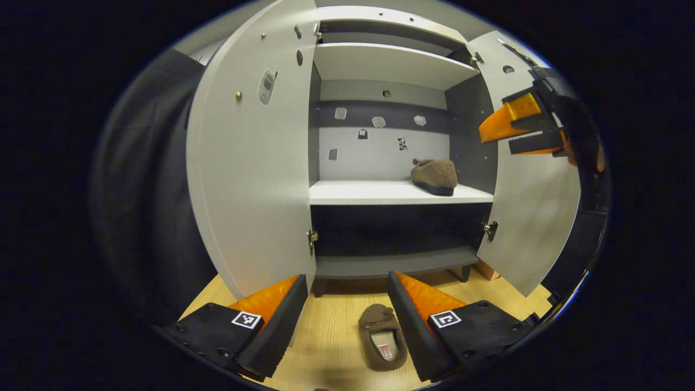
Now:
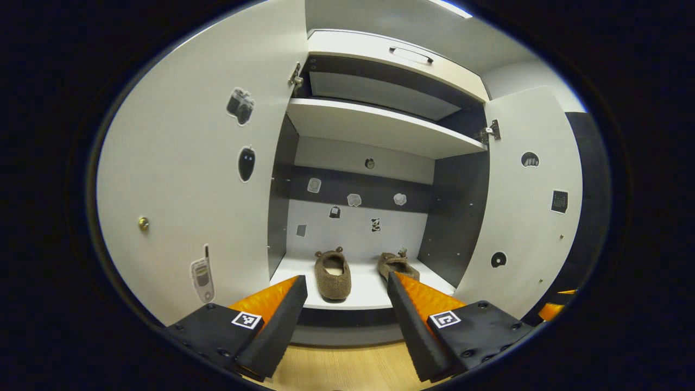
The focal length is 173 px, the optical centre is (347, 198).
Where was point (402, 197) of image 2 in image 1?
[422, 119]
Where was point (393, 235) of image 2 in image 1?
[421, 153]
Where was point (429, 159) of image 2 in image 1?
[438, 91]
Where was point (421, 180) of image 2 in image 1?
[436, 106]
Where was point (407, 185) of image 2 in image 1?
[424, 109]
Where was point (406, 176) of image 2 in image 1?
[422, 102]
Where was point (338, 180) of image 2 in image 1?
[361, 107]
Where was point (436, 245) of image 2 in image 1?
[464, 162]
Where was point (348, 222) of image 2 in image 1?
[376, 143]
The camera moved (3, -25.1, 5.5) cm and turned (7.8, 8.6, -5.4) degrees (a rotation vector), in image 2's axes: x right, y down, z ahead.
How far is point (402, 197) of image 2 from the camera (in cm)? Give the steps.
In image 1: (422, 119)
Lens distortion: too large to triangulate
Depth by eye ≈ 64.6 cm
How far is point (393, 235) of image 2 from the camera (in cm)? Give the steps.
In image 1: (421, 153)
Lens distortion: too large to triangulate
Depth by eye ≈ 66.0 cm
